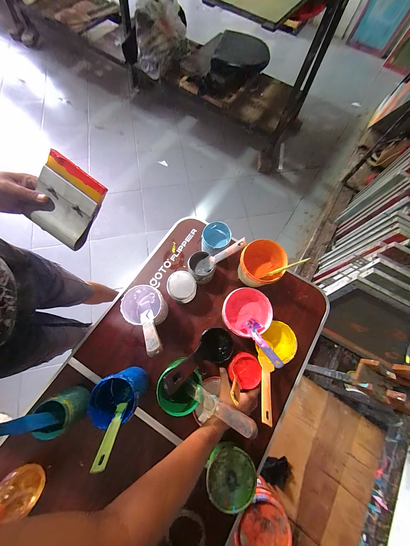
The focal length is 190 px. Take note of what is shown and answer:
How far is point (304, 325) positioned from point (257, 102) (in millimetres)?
1706

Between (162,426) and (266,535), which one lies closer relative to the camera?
(162,426)

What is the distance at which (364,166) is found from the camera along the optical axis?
4.848ft

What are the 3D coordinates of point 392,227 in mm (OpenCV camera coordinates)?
(781, -189, 786)

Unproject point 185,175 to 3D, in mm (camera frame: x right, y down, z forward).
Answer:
(-160, -806, 1568)

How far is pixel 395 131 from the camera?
1.221 meters

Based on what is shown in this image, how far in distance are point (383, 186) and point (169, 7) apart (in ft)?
5.919

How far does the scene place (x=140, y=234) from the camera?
1.435m

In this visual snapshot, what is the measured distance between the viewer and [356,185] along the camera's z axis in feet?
4.647

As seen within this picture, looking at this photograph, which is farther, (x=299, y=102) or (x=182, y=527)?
(x=299, y=102)

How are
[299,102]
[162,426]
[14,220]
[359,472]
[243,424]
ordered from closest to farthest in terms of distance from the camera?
[243,424]
[162,426]
[359,472]
[14,220]
[299,102]

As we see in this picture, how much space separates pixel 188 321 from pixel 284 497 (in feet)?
3.383

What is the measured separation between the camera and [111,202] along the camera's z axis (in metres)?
1.503

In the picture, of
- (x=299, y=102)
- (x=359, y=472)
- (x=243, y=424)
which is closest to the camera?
(x=243, y=424)

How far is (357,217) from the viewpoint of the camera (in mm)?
1169

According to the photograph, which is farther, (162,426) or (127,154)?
(127,154)

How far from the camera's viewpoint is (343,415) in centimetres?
95.9

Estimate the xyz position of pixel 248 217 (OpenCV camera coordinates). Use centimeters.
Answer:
(34.3, -43.7, 149.5)

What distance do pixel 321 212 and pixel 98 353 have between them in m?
1.692

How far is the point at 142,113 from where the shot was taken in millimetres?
1610

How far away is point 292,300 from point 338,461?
943mm

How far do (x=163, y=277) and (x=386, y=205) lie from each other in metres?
1.205

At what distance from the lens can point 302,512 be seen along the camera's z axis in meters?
0.841
